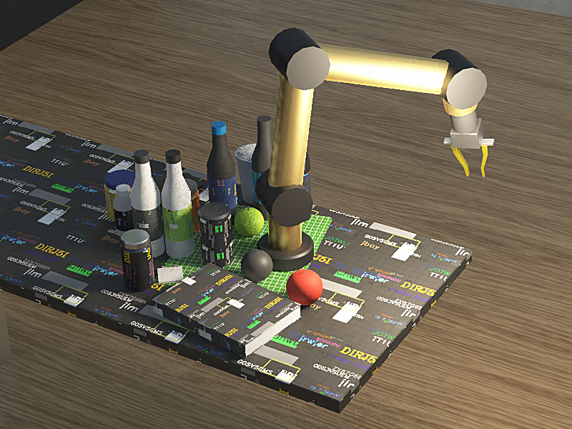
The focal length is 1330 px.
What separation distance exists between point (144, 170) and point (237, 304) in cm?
34.1

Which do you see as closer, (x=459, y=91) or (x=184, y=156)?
(x=459, y=91)

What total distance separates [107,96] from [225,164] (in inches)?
100.55

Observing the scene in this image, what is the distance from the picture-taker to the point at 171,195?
8.778 feet

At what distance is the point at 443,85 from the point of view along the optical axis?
2.58m

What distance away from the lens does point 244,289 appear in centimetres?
259.4

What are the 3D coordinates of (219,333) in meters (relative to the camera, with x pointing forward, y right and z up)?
(2.474, -0.123, -0.222)

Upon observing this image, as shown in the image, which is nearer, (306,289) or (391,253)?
(306,289)

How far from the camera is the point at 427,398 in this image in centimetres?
360.5

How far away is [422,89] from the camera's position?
8.482 feet

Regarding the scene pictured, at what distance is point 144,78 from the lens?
536.8 centimetres

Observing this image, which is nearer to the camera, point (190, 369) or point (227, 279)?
point (227, 279)

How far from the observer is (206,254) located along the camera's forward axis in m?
2.70

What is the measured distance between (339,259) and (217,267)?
258 mm

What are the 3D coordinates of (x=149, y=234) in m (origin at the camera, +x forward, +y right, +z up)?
(2.723, -0.279, -0.042)

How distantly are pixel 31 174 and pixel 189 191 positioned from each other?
540 millimetres

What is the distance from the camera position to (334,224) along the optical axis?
2844mm
